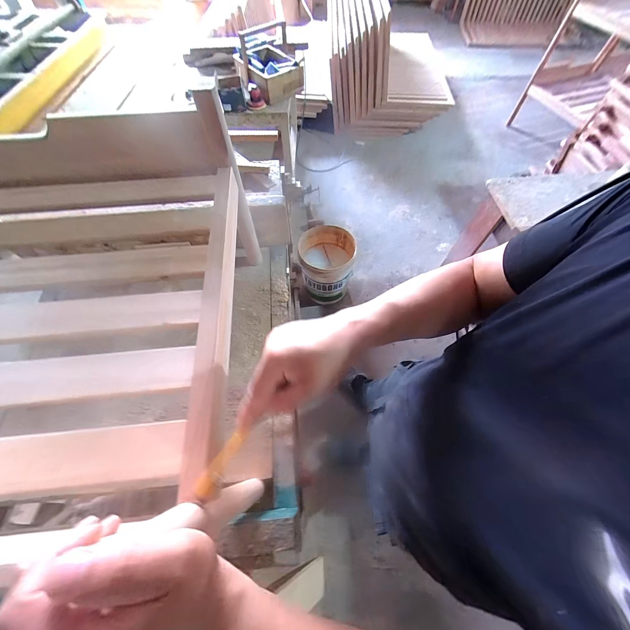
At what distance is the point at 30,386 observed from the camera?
1.148 feet

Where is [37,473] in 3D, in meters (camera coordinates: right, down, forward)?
(-0.314, 0.179, 0.301)

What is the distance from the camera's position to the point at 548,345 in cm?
20.4

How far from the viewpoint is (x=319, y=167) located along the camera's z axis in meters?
2.133

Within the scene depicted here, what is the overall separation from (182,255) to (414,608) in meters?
1.394

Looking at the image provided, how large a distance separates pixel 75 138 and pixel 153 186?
179mm

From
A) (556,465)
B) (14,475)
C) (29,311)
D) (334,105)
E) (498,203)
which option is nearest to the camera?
(556,465)

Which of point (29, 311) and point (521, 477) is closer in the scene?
point (521, 477)

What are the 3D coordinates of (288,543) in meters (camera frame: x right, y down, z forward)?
(-0.045, 0.386, 0.449)

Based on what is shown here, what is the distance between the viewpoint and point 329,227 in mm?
1413

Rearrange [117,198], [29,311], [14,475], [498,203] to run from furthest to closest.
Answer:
1. [498,203]
2. [117,198]
3. [29,311]
4. [14,475]

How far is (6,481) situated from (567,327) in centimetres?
56.9

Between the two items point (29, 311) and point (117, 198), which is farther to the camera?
point (117, 198)

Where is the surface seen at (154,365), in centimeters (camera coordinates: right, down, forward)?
(-21.9, 7.0, 36.5)

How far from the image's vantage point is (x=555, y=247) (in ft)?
0.855

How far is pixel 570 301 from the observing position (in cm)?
20.2

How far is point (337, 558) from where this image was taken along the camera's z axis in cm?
106.5

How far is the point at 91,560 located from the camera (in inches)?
5.91

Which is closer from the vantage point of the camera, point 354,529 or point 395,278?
point 354,529

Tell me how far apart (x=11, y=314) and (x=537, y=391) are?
0.663m

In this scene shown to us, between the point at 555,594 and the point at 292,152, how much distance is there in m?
2.363

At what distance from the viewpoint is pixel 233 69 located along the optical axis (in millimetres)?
1712

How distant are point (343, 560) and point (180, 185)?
1.398 metres
